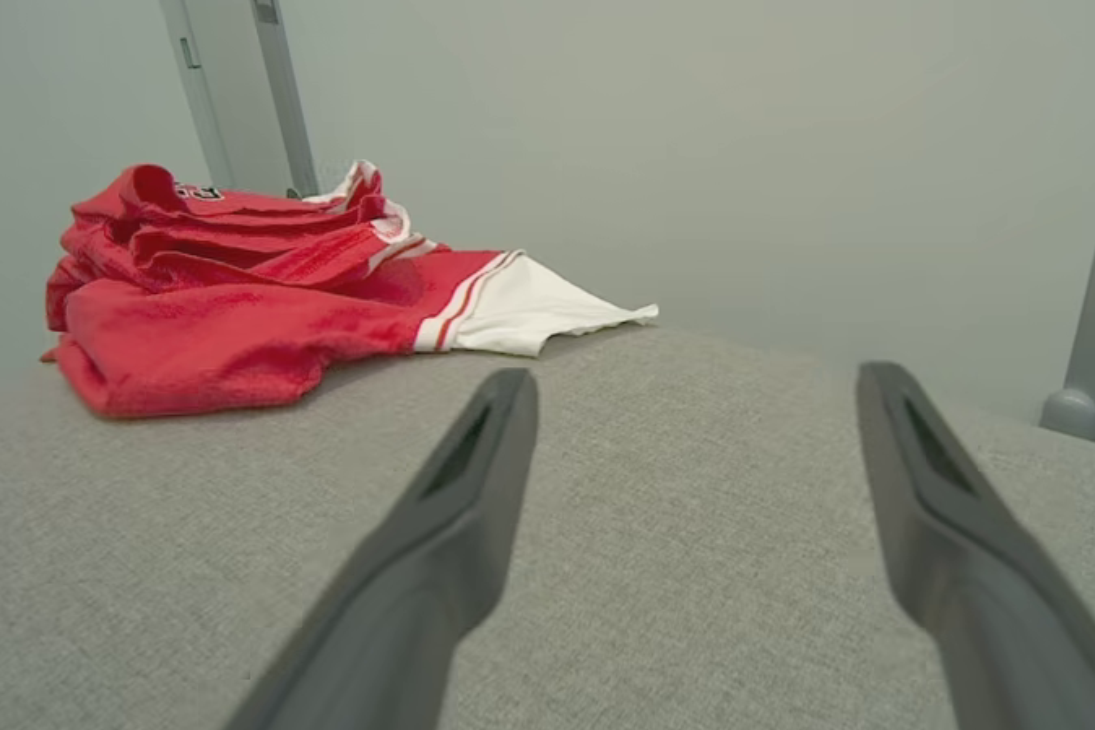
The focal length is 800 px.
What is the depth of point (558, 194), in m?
0.855
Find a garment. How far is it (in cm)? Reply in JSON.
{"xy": [260, 298], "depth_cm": 39.9}
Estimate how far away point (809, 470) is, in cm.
32.5
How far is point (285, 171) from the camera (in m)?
1.087
